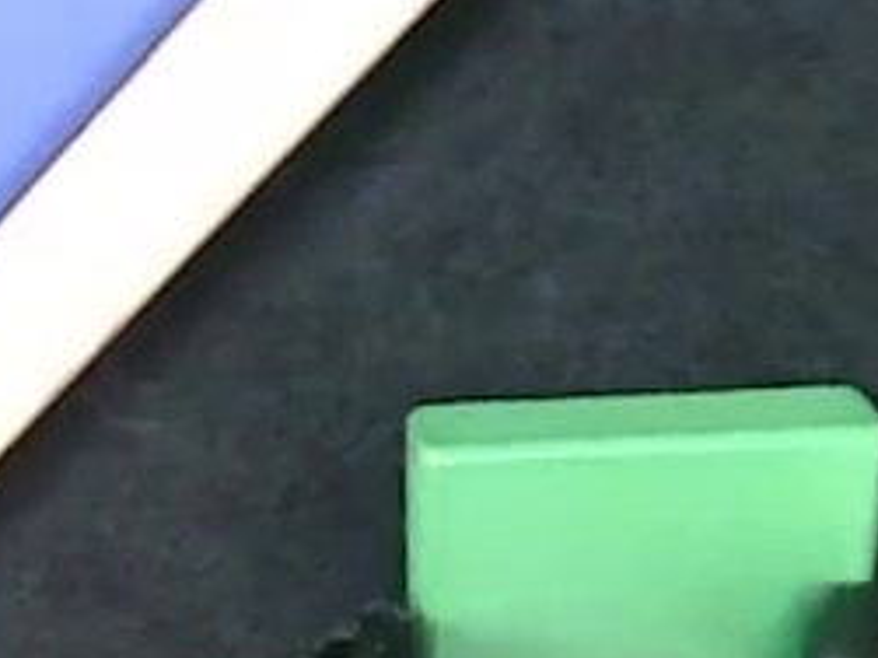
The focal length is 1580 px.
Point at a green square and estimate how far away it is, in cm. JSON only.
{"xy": [624, 558], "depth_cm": 12.7}
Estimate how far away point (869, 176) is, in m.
0.12
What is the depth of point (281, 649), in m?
0.14
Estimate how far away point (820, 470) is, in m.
0.13
